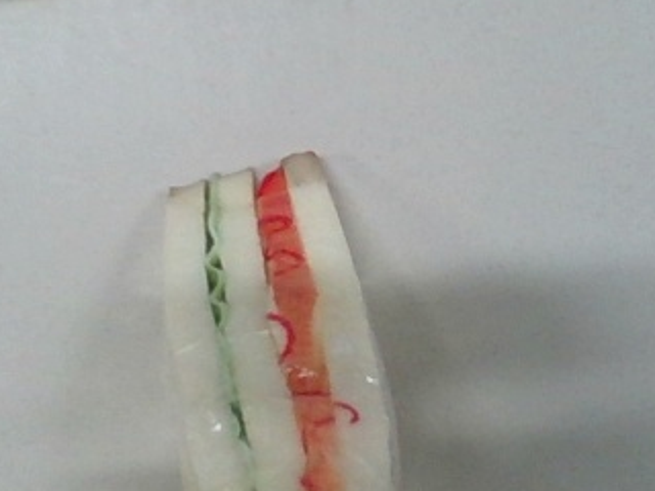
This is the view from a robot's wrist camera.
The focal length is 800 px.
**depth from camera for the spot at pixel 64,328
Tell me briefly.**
Depth: 0.240 m.

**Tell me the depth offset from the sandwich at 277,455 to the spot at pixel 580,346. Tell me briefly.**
About 0.075 m further away.

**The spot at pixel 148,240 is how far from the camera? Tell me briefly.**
I'd say 0.239 m.

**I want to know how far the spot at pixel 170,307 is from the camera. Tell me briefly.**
The depth is 0.202 m.

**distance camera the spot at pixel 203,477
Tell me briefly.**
It's roughly 0.176 m from the lens.

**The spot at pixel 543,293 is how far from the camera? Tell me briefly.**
Somewhere near 0.249 m.

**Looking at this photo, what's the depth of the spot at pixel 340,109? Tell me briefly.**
Somewhere near 0.240 m.

